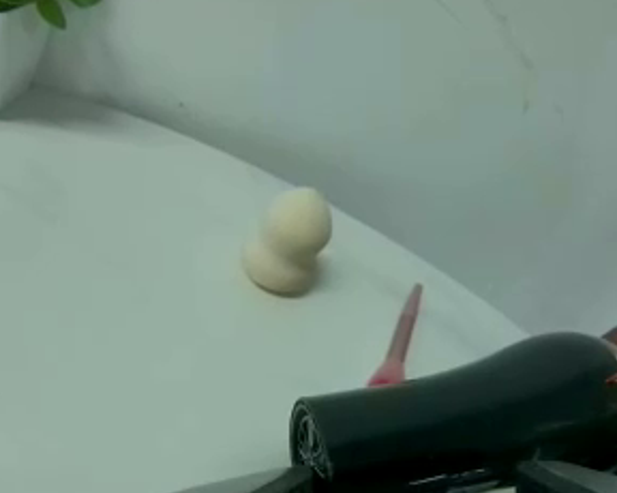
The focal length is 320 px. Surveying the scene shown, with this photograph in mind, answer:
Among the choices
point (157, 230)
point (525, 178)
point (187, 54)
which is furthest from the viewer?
point (525, 178)

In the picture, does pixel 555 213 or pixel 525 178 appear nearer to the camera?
pixel 525 178

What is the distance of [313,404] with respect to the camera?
9.2 centimetres

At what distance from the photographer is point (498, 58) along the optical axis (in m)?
0.242

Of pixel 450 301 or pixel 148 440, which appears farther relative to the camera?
pixel 450 301

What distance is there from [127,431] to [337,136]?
0.836 feet

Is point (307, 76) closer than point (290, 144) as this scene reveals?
Yes

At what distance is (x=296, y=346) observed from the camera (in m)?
0.162

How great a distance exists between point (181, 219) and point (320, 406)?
0.471 ft

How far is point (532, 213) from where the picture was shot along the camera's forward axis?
0.366 metres

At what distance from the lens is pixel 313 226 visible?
159 millimetres

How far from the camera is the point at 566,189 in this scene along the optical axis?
344 mm

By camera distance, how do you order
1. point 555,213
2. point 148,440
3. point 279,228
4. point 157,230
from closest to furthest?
point 148,440, point 279,228, point 157,230, point 555,213

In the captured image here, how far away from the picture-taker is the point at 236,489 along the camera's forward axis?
0.064m

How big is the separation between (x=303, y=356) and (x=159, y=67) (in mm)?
224

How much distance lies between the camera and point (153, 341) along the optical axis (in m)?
0.135

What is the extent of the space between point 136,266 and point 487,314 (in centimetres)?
28.6

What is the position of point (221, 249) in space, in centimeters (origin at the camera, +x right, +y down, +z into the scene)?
(-4.9, 0.1, 19.1)

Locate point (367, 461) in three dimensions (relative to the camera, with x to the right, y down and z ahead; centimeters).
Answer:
(1.4, 6.0, 7.8)

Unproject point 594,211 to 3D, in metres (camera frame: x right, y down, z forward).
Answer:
(0.422, -0.076, 0.376)

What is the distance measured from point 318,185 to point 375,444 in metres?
0.259

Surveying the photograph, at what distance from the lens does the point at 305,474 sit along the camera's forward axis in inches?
3.02

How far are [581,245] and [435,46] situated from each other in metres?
0.432
